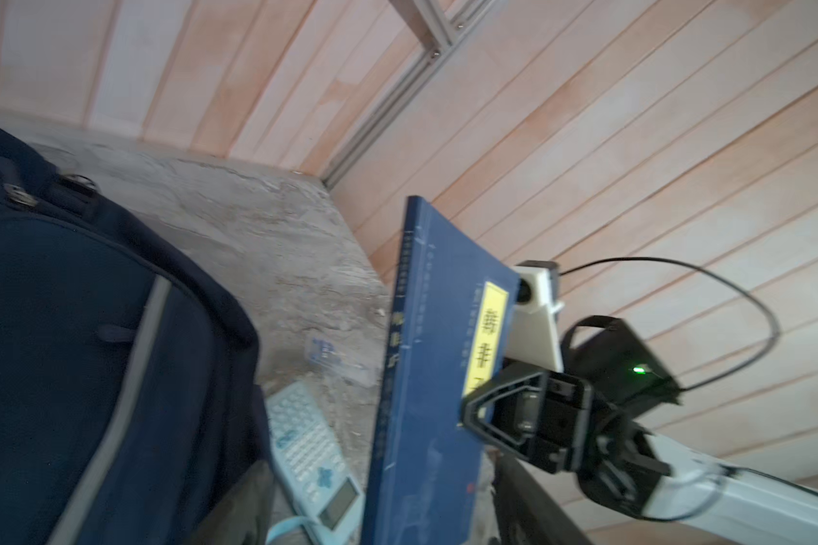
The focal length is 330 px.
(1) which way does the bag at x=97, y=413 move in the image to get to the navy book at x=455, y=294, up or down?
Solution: up
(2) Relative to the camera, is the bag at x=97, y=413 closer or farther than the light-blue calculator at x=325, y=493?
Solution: closer
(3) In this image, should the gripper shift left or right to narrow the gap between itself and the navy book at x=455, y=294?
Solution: right
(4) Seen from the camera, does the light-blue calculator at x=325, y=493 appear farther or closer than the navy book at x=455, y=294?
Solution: farther
